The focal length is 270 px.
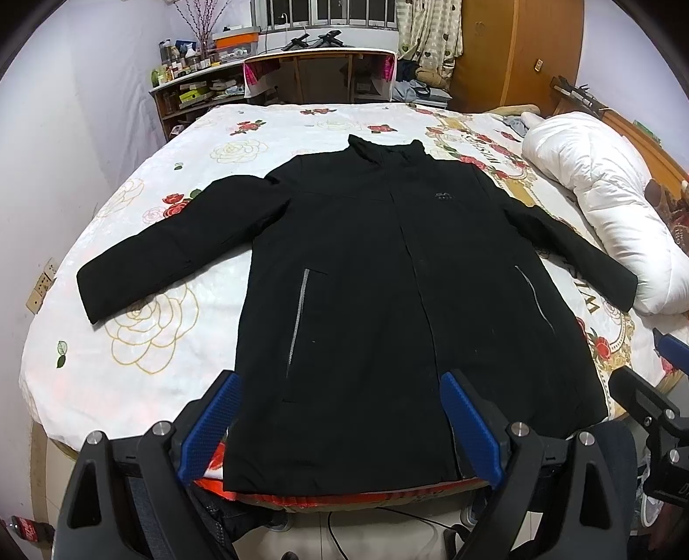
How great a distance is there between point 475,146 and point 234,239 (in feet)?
2.939

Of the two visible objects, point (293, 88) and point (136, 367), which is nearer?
point (136, 367)

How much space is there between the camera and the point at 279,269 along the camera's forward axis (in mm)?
373

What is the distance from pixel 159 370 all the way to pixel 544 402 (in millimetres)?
511

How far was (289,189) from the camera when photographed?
1.553 feet

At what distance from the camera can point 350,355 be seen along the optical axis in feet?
0.974

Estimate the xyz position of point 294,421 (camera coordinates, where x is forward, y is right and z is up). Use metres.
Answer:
(0.247, -0.052, -0.145)

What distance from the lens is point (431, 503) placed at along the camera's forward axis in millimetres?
461

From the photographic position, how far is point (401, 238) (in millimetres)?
421

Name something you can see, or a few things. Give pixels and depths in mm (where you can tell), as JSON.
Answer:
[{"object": "bed", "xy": [138, 342], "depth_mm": 304}, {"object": "black jacket", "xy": [387, 268], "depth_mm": 378}, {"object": "cluttered desk", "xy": [205, 71]}]

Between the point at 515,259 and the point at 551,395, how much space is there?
0.790 ft

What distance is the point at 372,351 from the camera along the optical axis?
29.9 cm

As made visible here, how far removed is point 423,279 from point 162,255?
1.386 feet

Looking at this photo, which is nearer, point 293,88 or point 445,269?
point 445,269

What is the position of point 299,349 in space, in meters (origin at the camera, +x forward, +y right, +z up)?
(0.301, -0.053, -0.080)

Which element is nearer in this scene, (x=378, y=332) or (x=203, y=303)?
(x=378, y=332)

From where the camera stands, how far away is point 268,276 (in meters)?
0.365

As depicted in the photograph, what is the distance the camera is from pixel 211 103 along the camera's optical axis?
53.47 inches
